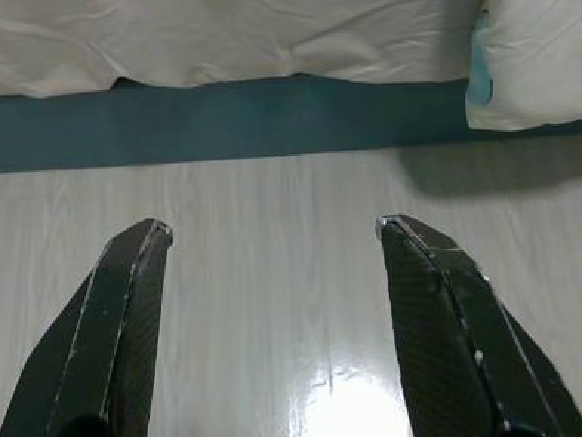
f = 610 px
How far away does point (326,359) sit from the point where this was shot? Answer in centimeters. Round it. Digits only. 77
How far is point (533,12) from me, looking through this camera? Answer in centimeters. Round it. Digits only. 51
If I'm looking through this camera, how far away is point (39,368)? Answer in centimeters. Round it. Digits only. 7
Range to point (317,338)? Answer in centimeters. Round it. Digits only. 77
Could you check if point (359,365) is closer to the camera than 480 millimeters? No
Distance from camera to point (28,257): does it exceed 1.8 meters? No
